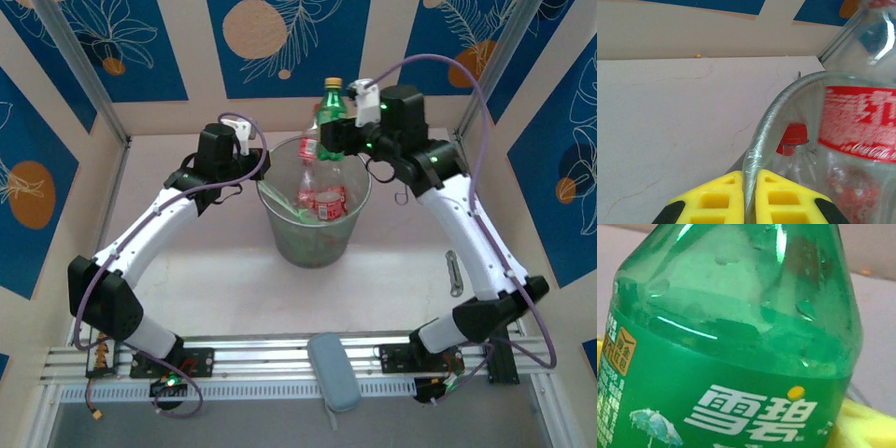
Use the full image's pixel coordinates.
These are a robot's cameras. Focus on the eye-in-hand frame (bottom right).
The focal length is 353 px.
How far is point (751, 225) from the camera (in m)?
0.072
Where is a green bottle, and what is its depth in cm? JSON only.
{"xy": [746, 343], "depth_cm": 6.2}
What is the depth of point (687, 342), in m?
0.063
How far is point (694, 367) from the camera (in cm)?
6.3
